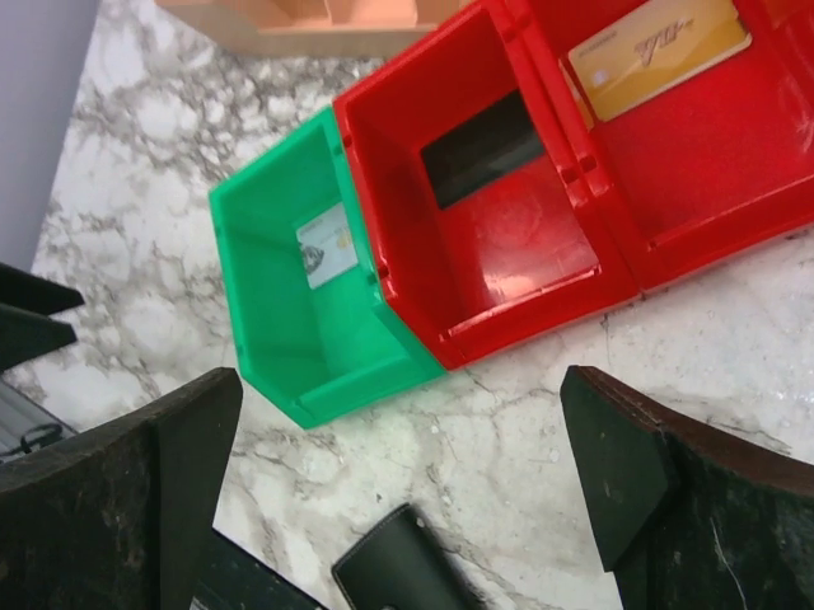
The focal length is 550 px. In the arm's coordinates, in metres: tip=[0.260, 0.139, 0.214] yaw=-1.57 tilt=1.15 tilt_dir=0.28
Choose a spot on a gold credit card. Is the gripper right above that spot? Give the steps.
Gold credit card: at (676, 37)
Where the gripper would land: (594, 397)
Offset right in the image: about 0.064 m
Offset up in the image: about 0.202 m
Image right, in the arm's axes = (cos(yaw), sin(yaw)) = (cos(-1.57), sin(-1.57)) = (0.001, -1.000)
Image up, in the arm's axes = (-sin(yaw), cos(yaw)) = (1.000, 0.001)
Move = offset right * image right + offset up * image up = 0.064 * (0.001, -1.000) + 0.202 * (1.000, 0.001) = (0.202, -0.064) m
Target = tip + move = (0.260, 0.139) + (0.202, -0.064) = (0.462, 0.075) m
Distance to move = sqrt(0.202^2 + (-0.064)^2) = 0.212 m
Lined up (within 0.02 m)? 0.212 >= 0.02, so no
